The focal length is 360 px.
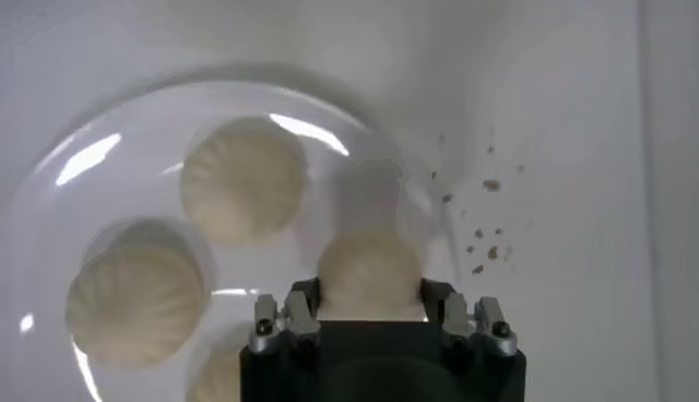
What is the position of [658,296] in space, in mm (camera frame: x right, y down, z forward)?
(249, 77, 290)

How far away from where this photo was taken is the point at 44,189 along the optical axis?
26.5 centimetres

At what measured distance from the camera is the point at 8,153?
0.27m

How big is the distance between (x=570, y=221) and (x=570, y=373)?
5.63 inches

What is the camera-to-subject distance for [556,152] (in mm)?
330

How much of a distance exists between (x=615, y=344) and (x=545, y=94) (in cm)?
23.8

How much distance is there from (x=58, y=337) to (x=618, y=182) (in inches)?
19.33

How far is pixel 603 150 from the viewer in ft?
1.10

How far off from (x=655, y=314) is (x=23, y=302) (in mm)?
495

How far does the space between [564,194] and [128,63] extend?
0.39 meters

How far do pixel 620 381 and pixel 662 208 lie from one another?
0.16 meters

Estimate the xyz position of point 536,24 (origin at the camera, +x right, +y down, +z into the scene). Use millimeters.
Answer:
(170, -165, 328)

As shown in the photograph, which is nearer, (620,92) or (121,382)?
(121,382)

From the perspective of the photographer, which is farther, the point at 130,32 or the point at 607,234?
the point at 607,234

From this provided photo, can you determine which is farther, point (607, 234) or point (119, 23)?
point (607, 234)

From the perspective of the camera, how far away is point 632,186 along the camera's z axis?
0.32 meters

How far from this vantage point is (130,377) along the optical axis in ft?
0.91

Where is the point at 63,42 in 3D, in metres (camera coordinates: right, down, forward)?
(-0.230, -0.127, 0.282)

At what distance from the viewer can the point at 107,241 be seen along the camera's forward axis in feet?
0.91

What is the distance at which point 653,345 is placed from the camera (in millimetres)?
294

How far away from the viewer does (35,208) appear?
0.26 meters
